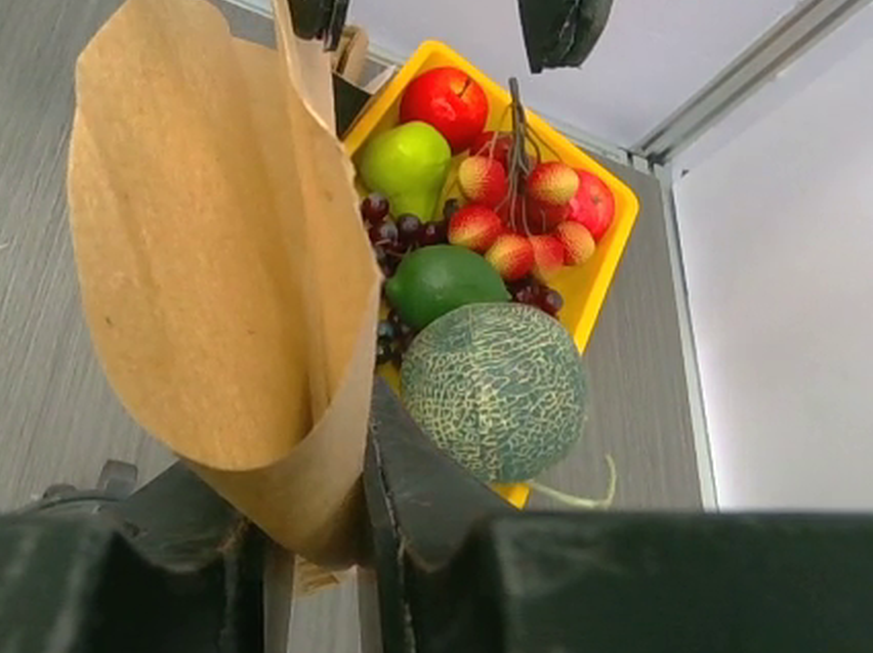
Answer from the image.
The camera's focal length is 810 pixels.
Moving straight along its axis, the tool tip reaches the level of the dark green fruit @ (443, 285) after 28.1 centimeters.
In this image, the netted melon @ (492, 389) sits on the gripper's right.
Measured left/right from the fingertips, the dark green fruit @ (443, 285) sits 7.4 centimeters to the right.
